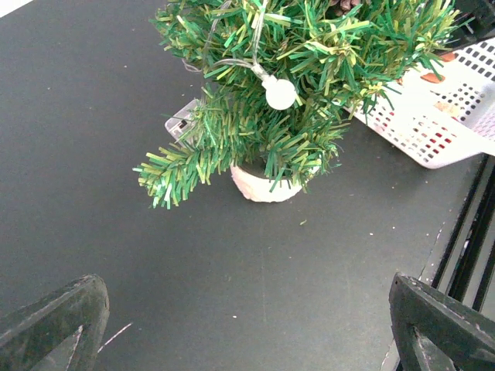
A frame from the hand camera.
<question>Turning the image 90 degrees clockwise, in which half would the white basket seen at <438, 141> land, bottom or top?</question>
<answer>Bottom</answer>
<question>Where, left or right, would the white basket seen at <438, 141> be in a top-bottom flipped copy of the picture?</question>
<answer>Right</answer>
